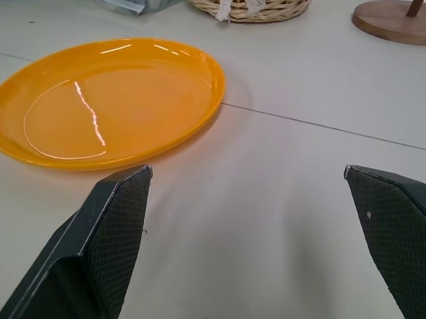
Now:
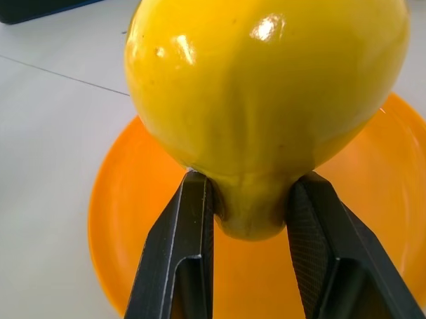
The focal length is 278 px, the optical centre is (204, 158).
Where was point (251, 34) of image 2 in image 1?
out of view
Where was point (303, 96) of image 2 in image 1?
out of view
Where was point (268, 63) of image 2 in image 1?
out of view
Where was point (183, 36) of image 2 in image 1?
out of view
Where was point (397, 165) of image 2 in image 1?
[218, 94]
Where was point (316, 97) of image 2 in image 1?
out of view
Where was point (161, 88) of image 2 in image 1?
out of view
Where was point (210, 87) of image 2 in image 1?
out of view
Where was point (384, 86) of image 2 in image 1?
out of view
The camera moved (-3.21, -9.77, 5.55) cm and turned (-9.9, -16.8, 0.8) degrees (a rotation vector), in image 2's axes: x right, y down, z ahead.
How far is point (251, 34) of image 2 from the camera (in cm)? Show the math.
In image 1: out of view, so can't triangulate
Depth by eye ≈ 5.2 cm
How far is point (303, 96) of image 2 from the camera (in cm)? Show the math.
In image 1: out of view, so can't triangulate
Depth by eye ≈ 5.4 cm
